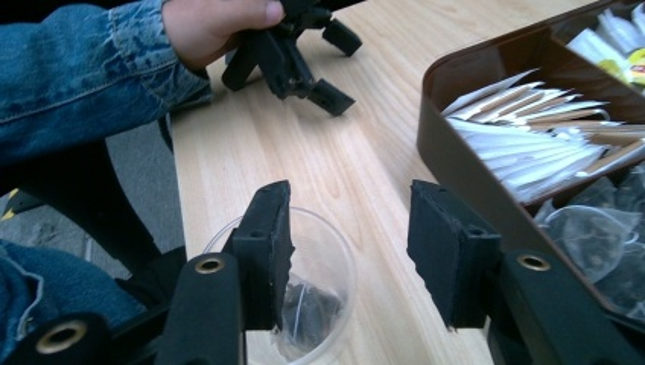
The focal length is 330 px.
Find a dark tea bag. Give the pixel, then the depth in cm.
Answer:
(309,312), 21.1 cm

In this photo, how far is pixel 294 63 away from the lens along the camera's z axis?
0.277 metres

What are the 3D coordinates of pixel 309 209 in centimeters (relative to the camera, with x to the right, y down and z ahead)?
(-1.0, 2.1, 26.2)

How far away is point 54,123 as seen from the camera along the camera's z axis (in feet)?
0.920

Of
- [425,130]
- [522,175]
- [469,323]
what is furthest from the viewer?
[425,130]

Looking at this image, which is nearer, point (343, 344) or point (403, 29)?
point (343, 344)

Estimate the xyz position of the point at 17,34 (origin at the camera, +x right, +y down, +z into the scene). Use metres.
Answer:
(-0.247, -0.120, 0.267)

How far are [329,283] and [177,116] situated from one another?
251 mm

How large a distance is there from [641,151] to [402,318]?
168 millimetres

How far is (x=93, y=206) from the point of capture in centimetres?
41.4

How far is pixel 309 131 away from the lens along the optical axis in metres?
0.311

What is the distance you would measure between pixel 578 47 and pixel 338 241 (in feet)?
0.794

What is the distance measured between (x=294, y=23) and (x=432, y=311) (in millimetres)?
263

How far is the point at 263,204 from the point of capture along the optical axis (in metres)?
0.087

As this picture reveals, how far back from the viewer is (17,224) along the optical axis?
1299 mm

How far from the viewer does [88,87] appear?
27.5 cm

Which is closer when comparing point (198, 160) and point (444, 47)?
point (198, 160)

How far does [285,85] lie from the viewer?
10.59 inches

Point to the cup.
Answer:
(305, 266)
